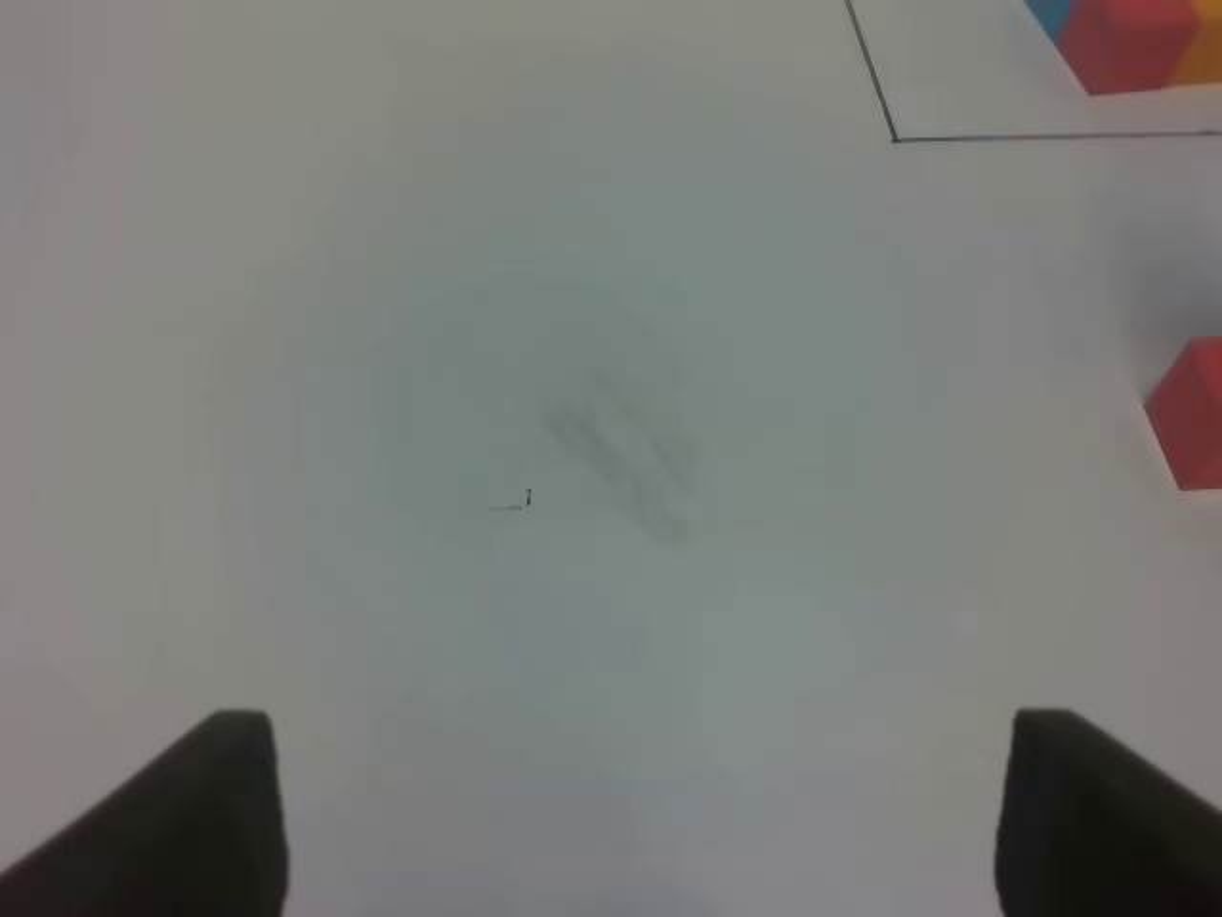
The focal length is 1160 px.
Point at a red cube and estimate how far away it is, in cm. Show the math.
Location: (1194, 409)
Endpoints: (1182, 350), (1182, 490)
Apparent size = 490 − 350 = 140 px
Real size ≈ 5.0 cm
Distance = focal length × real size / apparent size = 1160 × 5.0 / 140 = 41.4 cm
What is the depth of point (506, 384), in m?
0.428
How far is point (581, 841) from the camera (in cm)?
33.5
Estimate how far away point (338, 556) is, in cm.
38.4
